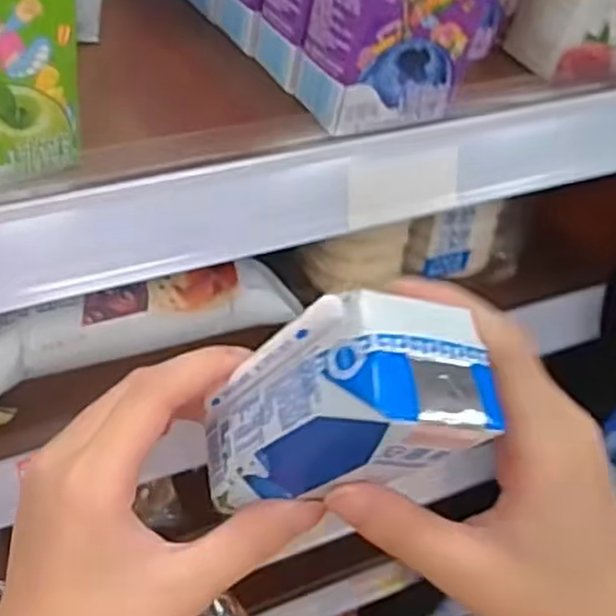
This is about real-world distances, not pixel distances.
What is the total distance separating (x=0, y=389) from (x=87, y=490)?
0.625 feet

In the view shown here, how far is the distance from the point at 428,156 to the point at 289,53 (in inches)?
3.27

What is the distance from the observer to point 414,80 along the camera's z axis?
1.146ft

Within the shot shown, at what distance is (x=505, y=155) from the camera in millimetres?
393

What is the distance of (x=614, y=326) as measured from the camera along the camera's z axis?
0.608 metres

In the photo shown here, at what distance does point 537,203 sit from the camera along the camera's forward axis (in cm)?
56.1

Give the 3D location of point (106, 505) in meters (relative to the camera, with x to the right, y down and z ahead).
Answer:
(-0.066, 0.064, 0.225)

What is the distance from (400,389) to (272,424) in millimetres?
49

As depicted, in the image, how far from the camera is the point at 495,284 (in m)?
0.579

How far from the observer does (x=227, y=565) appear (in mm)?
243

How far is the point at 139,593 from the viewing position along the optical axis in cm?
23.2

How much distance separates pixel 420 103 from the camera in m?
0.358

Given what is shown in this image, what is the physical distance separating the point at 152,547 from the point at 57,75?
17.6 cm

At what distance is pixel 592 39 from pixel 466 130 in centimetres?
9.6

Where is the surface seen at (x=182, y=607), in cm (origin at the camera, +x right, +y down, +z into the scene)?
(-4.4, 10.2, 23.9)

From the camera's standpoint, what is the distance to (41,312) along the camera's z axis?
384mm

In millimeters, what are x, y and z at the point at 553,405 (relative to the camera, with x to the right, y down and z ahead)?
(75, 32, 251)

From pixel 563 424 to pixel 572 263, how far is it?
0.355m
